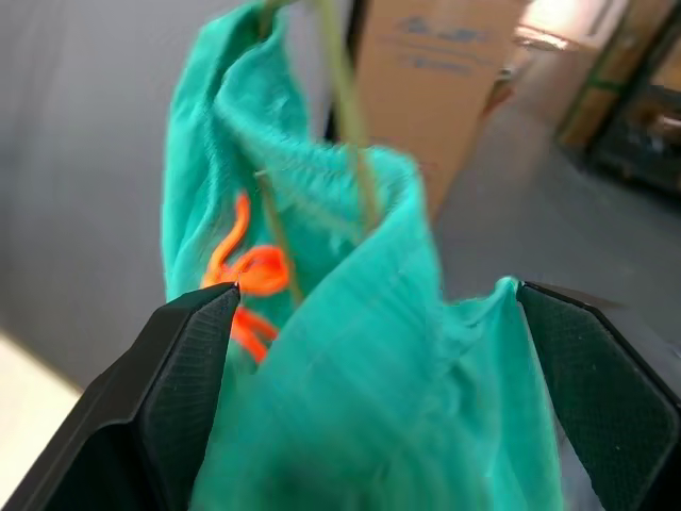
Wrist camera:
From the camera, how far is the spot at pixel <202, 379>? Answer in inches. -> 3
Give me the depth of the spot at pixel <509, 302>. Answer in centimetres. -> 10
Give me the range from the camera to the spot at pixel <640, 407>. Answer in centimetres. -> 6
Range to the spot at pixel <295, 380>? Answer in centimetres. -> 9
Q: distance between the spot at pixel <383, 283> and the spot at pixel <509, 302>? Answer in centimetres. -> 3
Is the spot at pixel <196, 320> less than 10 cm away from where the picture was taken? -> Yes.
